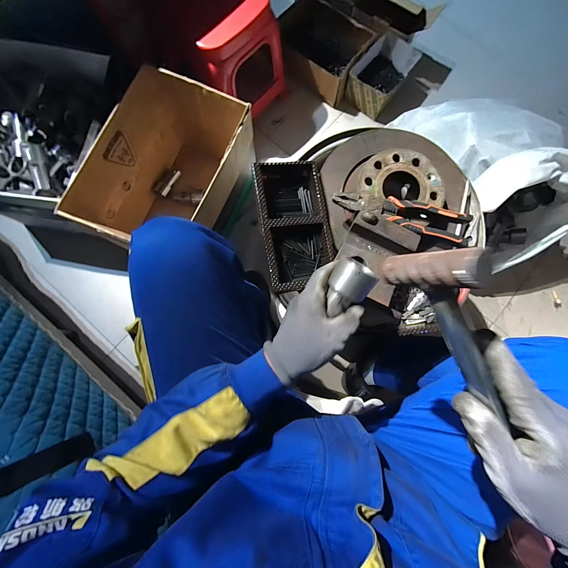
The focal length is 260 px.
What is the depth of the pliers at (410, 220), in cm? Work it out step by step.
Edge pixels: (335, 194), (463, 226)
True span parallel to the image plane ≈ 21.3 cm
Span in the image = √((463 − 335)² + (226 − 194)²) = 132 px
Distance from the camera = focal length × true span ÷ span in the image = 260 × 21.3 ÷ 132 = 42.0 cm
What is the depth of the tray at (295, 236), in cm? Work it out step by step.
Edge pixels: (276, 162), (299, 291)
True span parallel to the image plane ≈ 22.8 cm
Span in the image = √((299 − 276)² + (291 − 162)²) = 131 px
Distance from the camera = focal length × true span ÷ span in the image = 260 × 22.8 ÷ 131 = 45.3 cm
